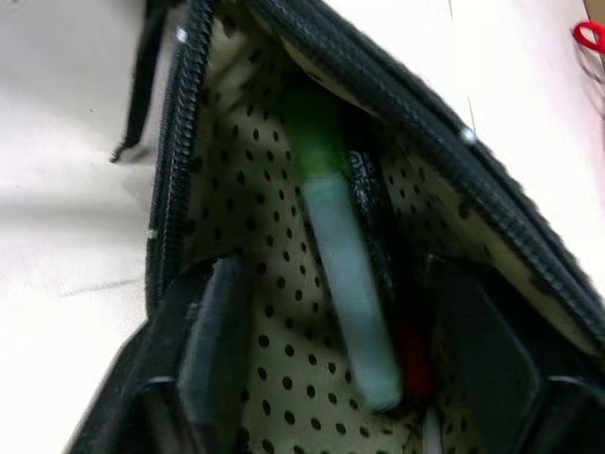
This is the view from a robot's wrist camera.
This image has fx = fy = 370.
Query: For this image, determine the depth of the spot at pixel [51, 227].
A) 237 millimetres
B) 121 millimetres
Result: B)
Query: When you look at this picture and think about how far things are from the camera, which would you say is nearer, the spot at pixel [360, 153] or the spot at pixel [483, 209]?
A) the spot at pixel [483, 209]
B) the spot at pixel [360, 153]
Result: A)
Query: What's the distance from my viewpoint to the spot at pixel [317, 413]?
A) 120 millimetres
B) 79 millimetres
Result: A)
Query: From where this photo was taken, how far away is the spot at pixel [96, 183]?
A) 304 millimetres
B) 198 millimetres
C) 129 millimetres
D) 466 millimetres
Result: C)
Query: is the spot at pixel [245, 174] closer than 73 millimetres to the camera
A) No
B) Yes
Result: A)
Query: What depth would a depth sensor at the camera report for the spot at pixel [285, 246]?
A) 89 millimetres
B) 129 millimetres
C) 270 millimetres
D) 187 millimetres
Result: B)
